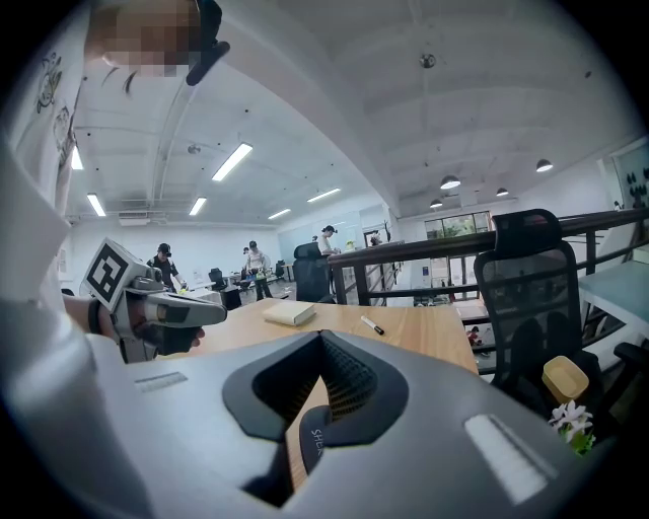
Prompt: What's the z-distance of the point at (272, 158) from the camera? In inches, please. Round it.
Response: approx. 125 in

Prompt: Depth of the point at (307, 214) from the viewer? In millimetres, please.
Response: approx. 5717 mm

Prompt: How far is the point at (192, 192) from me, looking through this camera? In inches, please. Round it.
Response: approx. 132 in

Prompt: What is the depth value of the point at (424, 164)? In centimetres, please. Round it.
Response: approx. 349 cm

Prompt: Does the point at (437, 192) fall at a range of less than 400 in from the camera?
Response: yes

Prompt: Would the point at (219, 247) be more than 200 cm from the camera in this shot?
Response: yes

